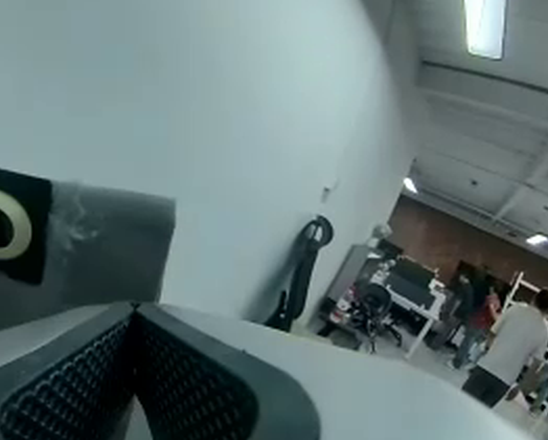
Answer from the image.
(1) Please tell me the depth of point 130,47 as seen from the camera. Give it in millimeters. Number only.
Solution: 605
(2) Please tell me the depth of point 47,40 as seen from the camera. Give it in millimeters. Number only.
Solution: 444
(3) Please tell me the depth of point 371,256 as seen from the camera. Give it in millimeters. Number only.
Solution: 2967
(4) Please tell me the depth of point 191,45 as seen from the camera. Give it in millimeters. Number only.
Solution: 742
